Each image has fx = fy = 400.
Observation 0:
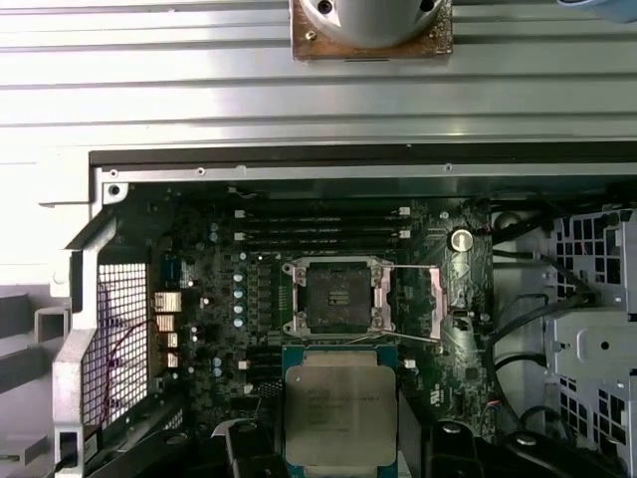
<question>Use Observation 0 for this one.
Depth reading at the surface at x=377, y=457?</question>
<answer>149mm</answer>
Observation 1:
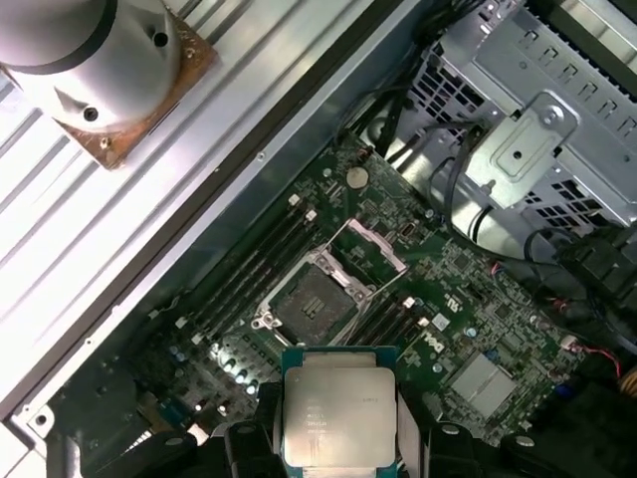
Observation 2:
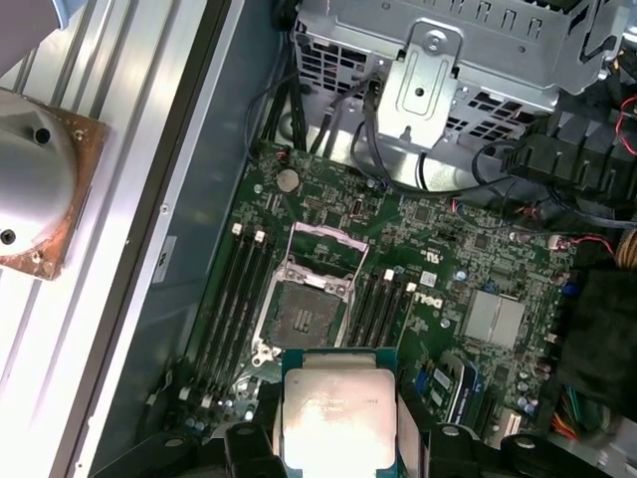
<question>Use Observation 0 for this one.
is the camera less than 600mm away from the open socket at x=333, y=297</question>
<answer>yes</answer>
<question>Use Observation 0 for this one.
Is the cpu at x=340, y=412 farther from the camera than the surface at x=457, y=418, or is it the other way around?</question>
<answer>the surface at x=457, y=418</answer>
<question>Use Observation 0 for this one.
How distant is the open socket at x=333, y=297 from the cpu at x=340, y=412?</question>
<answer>214mm</answer>
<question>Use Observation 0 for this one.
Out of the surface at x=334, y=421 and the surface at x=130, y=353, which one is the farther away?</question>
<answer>the surface at x=130, y=353</answer>
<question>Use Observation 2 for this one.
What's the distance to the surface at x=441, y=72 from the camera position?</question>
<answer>273mm</answer>
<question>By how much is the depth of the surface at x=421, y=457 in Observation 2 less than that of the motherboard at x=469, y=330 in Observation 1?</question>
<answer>239mm</answer>
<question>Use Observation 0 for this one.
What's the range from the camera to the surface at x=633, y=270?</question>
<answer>281mm</answer>
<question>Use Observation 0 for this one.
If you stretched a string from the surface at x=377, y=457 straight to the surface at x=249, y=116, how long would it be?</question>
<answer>333mm</answer>
